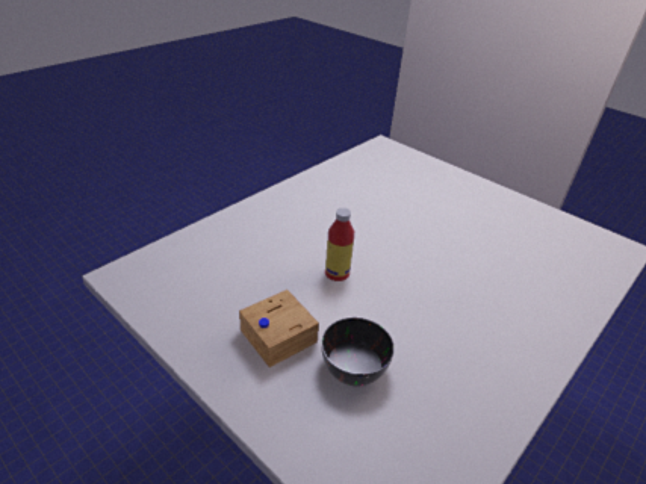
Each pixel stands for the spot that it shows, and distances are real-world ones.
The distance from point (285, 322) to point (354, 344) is 14.0cm.
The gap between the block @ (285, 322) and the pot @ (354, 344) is 1.9cm.
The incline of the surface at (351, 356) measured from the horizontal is 0 degrees.
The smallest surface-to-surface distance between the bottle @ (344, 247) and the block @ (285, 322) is 12.7cm.
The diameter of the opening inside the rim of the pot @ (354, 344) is 12.3cm.
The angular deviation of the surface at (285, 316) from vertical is 89 degrees.
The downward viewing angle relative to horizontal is 38 degrees.
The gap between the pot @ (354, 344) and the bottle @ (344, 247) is 15.8cm.
